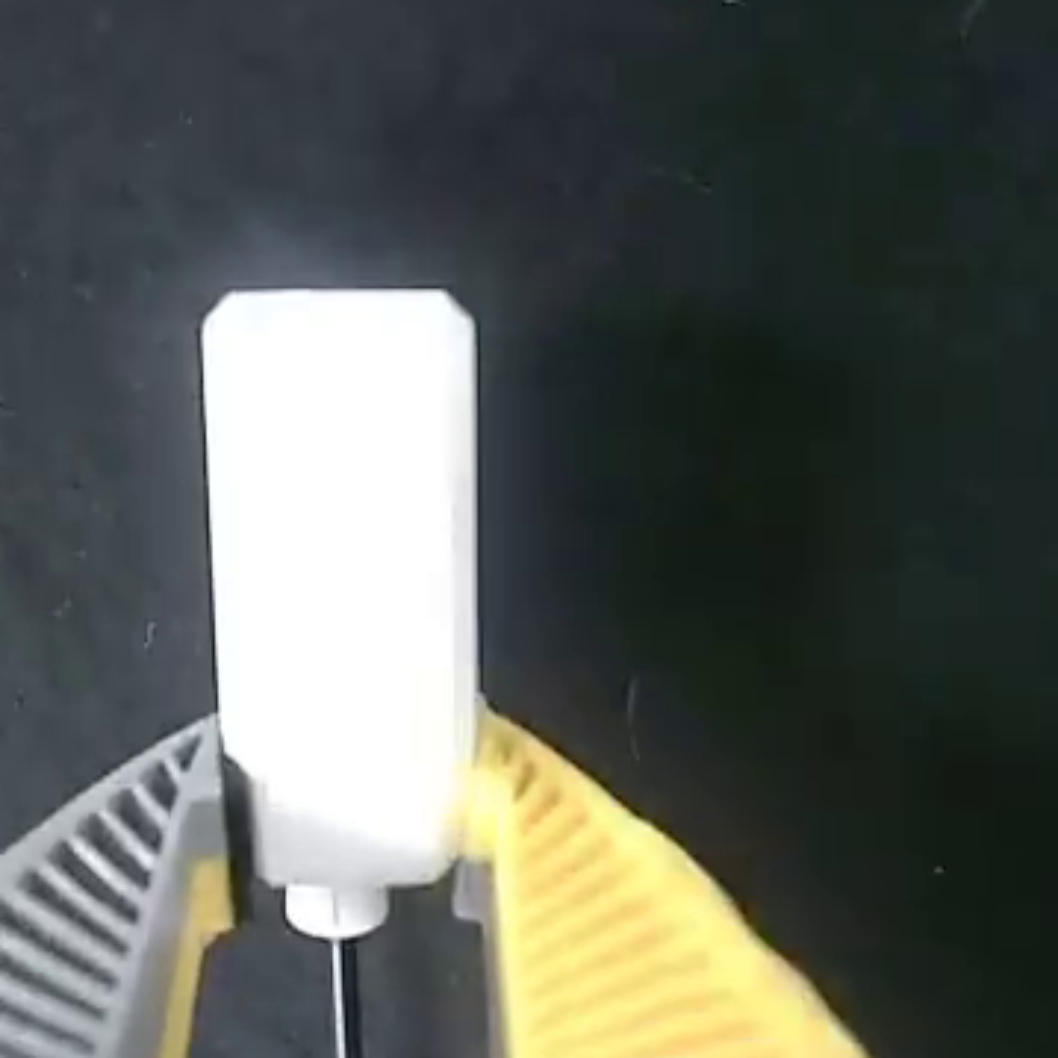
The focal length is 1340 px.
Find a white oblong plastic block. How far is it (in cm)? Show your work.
Location: (337, 393)
Edges: (340, 293), (340, 888)
Apparent size = 888 - 293 = 595 px
True size ~ 5.2 cm
Distance = focal length * true size / apparent size = 1340 * 5.2 / 595 = 11.7 cm
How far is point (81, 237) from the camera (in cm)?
16.1
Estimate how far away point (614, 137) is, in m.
0.149
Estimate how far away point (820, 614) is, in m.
0.146
